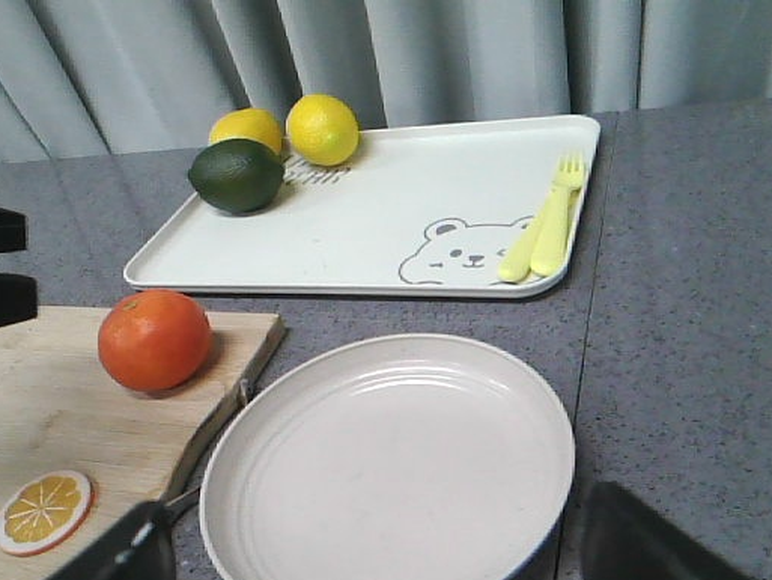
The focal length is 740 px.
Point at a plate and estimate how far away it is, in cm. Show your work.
Location: (392, 478)
Opposite edges: (213, 561), (561, 406)
Size in pixels = sqrt((561 - 213)^2 + (561 - 406)^2) = 381 px
True size: about 19.0 cm
Depth = focal length * true size / size in pixels = 740 * 19.0 / 381 = 36.9 cm
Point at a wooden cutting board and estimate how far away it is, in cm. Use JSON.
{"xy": [9, 406], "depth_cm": 51.8}
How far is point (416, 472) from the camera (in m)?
0.402
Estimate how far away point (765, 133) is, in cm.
60.2
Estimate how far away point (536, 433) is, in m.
0.392
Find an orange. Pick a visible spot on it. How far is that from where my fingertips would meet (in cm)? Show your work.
Where the fingertips would meet: at (390, 547), depth: about 11.7 cm
Orange: at (157, 332), depth: about 46.1 cm
Ahead = object depth - fingertip depth = 46.1 - 11.7 = 34.4 cm
Right of the fingertips: about -13.6 cm
Down from the fingertips: about -3.9 cm
Straight-line distance = sqrt(ahead^2 + right^2 + down^2) = sqrt(34.4^2 + (-13.6)^2 + (-3.9)^2) = 37.2 cm
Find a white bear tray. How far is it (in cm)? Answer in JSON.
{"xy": [422, 217], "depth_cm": 61.5}
